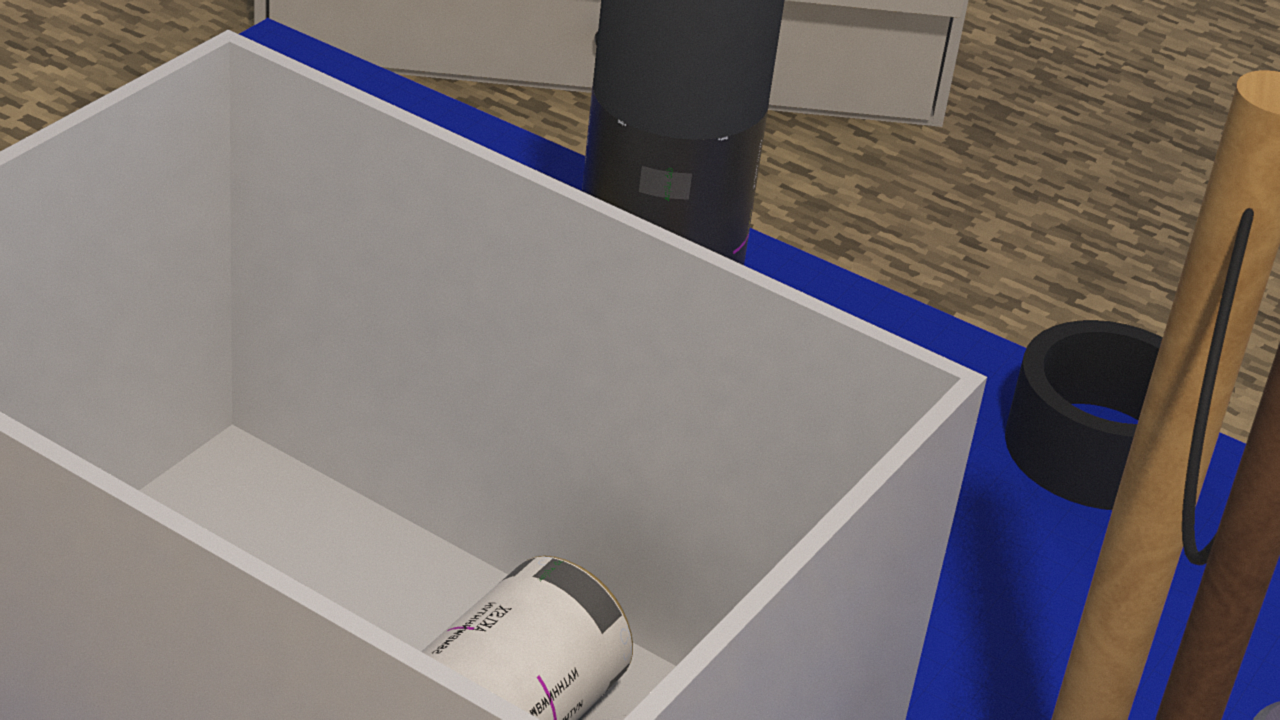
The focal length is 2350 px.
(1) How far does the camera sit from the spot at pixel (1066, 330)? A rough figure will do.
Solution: 4 feet
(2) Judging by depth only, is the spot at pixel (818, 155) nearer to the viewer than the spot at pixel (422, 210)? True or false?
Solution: false
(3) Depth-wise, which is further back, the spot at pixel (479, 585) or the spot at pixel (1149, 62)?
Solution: the spot at pixel (1149, 62)
